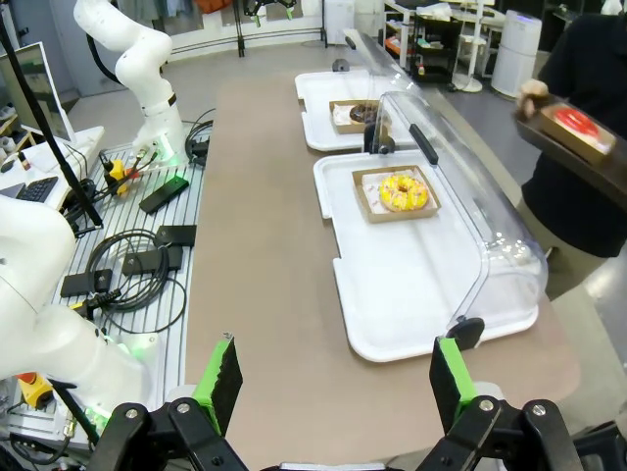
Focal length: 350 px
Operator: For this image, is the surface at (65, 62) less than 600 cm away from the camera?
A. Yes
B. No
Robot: A.
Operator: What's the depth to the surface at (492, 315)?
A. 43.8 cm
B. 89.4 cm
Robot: A.
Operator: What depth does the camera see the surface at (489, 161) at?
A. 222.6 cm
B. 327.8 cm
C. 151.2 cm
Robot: A.
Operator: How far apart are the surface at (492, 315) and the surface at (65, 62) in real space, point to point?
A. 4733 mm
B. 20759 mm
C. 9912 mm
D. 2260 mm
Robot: A.
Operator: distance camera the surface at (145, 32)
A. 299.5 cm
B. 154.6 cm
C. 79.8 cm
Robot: C.
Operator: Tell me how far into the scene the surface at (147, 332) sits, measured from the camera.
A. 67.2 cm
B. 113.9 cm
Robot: A.
